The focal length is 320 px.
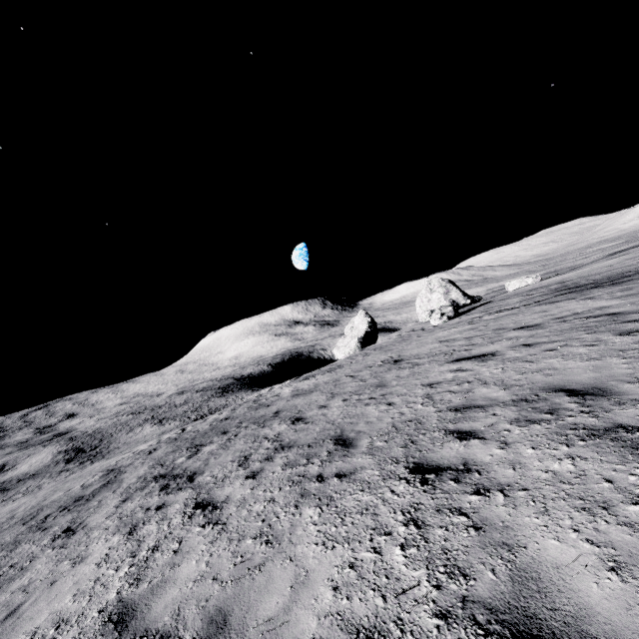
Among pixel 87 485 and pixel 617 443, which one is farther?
pixel 87 485

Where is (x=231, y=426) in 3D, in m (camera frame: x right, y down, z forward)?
(-3.51, 4.26, 12.68)

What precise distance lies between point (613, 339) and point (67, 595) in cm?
1056

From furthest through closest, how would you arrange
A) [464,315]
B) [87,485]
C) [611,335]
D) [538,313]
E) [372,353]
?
1. [464,315]
2. [372,353]
3. [538,313]
4. [87,485]
5. [611,335]

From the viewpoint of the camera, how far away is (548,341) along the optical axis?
8.14 metres

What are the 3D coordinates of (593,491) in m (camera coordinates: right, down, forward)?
(2.62, 1.64, 3.05)

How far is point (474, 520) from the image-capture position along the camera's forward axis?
127 inches

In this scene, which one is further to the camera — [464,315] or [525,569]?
[464,315]

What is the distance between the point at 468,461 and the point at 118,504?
8.26 meters

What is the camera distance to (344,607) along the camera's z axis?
281cm

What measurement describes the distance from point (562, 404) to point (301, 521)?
419cm

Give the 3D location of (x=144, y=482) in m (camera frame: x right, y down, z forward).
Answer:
(-4.92, 4.59, 8.98)

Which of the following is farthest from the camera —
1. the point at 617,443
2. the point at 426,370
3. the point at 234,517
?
the point at 426,370

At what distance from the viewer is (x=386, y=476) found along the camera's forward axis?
4.55 metres

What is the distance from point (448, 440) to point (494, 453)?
0.85 metres

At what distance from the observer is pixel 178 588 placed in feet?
12.4

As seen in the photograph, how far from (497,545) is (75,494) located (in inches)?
512

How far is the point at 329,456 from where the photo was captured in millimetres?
5949

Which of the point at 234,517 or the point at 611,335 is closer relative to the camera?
the point at 234,517

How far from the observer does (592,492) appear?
9.98ft

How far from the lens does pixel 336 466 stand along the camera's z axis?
213 inches

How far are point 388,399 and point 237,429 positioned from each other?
6.06 metres

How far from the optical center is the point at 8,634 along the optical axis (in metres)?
4.20
